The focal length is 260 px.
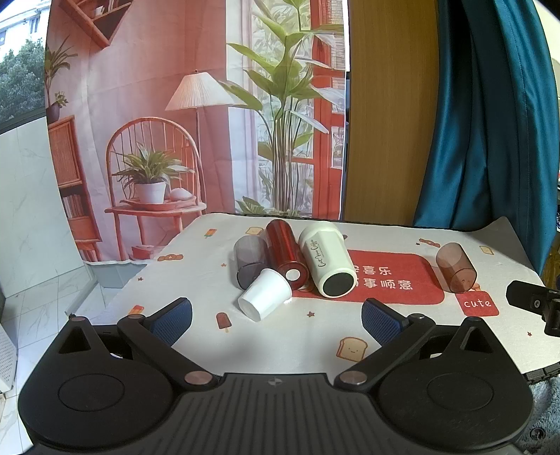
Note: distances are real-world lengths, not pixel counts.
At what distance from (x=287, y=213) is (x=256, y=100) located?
418 mm

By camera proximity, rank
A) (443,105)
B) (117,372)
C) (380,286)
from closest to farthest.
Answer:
(117,372) → (380,286) → (443,105)

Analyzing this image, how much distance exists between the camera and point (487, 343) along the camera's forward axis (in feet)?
0.205

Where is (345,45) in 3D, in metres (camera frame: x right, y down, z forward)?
(0.217, -0.602, 0.693)

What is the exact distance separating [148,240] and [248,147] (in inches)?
22.90

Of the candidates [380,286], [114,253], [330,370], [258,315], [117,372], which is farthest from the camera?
[114,253]

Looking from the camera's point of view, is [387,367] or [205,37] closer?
[387,367]

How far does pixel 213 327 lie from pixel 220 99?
0.713 metres

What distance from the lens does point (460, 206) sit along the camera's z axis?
24.71 inches

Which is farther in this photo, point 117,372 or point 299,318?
point 299,318

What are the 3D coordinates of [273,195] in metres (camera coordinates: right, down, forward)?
(-0.023, -0.116, 0.940)

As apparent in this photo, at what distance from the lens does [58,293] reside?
44.14 inches

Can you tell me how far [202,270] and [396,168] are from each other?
0.617 m

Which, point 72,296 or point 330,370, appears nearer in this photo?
point 330,370

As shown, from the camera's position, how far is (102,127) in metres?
0.796

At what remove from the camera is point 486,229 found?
0.627 m

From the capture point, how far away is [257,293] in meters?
0.390

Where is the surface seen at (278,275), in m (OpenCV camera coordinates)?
(-0.002, 0.075, 0.408)

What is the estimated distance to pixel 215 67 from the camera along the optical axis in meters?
0.732

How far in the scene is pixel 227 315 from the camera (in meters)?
0.410

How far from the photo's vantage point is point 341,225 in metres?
0.707

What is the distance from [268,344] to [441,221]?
2.067 ft

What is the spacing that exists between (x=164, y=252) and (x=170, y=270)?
0.088 meters
